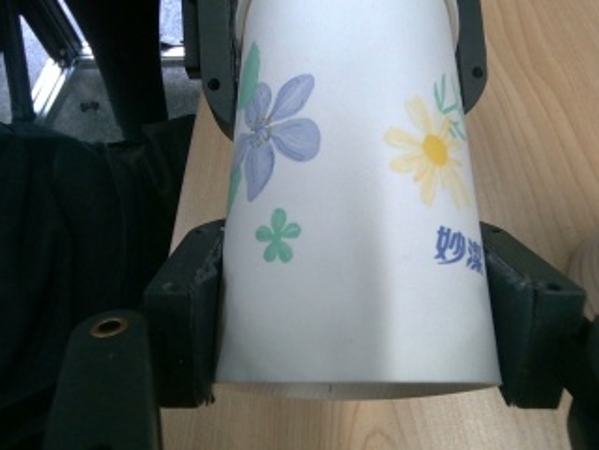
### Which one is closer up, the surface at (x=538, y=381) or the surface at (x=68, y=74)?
It's the surface at (x=538, y=381).

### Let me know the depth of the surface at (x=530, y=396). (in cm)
Maybe 6.7 centimetres.

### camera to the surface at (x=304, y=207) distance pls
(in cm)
6.3 centimetres from the camera.

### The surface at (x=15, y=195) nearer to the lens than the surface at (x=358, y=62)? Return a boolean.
False

